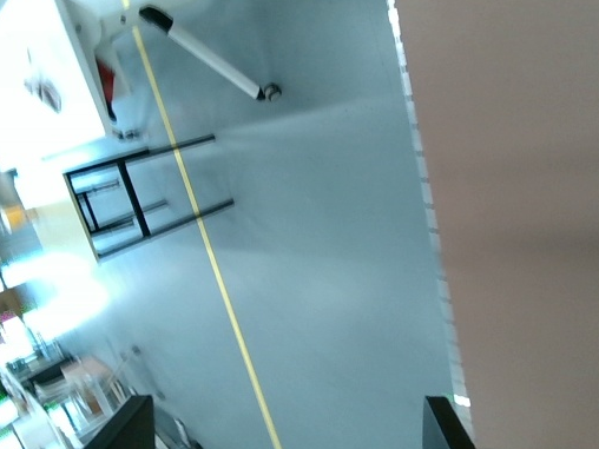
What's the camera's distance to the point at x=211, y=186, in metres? roughly 2.771 m
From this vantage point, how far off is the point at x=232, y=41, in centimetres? roughly 216.8 cm
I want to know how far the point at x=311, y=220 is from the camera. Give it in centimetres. roughly 226.1 cm
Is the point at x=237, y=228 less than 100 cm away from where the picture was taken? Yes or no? no
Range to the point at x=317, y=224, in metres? roughly 2.244 m
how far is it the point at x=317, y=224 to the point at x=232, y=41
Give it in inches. roughly 37.4 in
